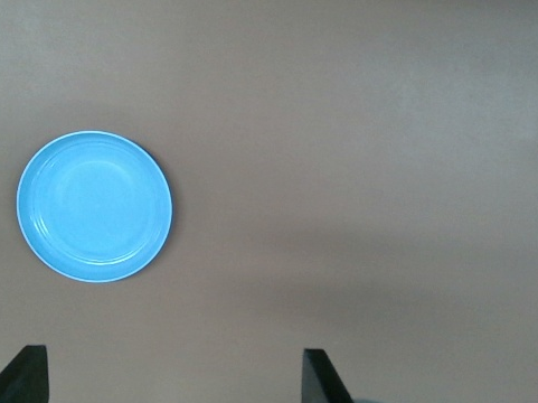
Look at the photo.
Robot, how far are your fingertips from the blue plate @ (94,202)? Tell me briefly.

The separation between the fingertips and the blue plate @ (94,202) measures 17.0 in.

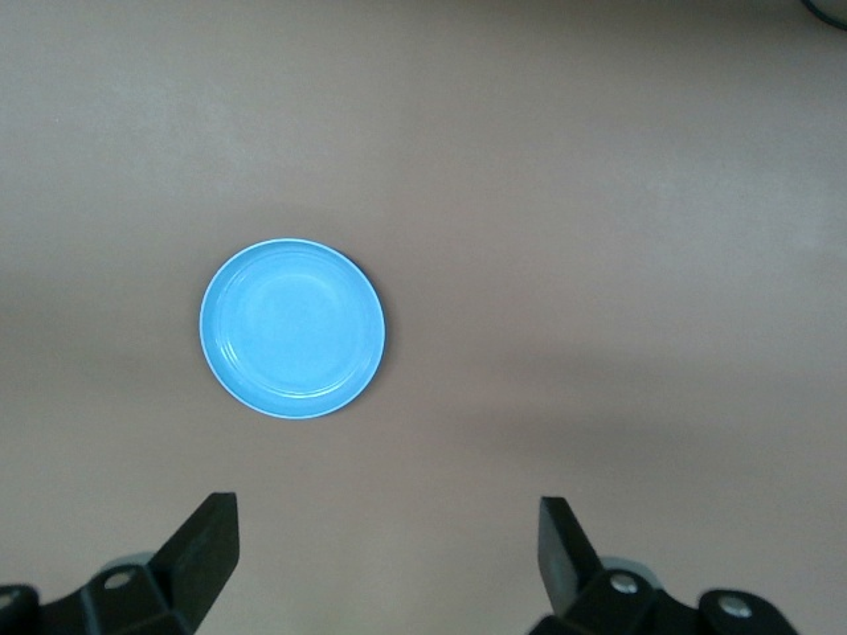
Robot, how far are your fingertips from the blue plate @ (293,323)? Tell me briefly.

The separation between the fingertips and the blue plate @ (293,323) measures 16.8 in.

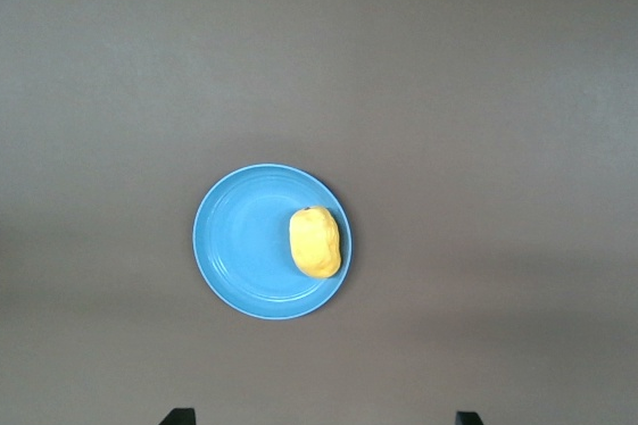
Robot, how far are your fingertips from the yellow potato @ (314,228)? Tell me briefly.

The separation between the fingertips and the yellow potato @ (314,228) measures 14.4 in.

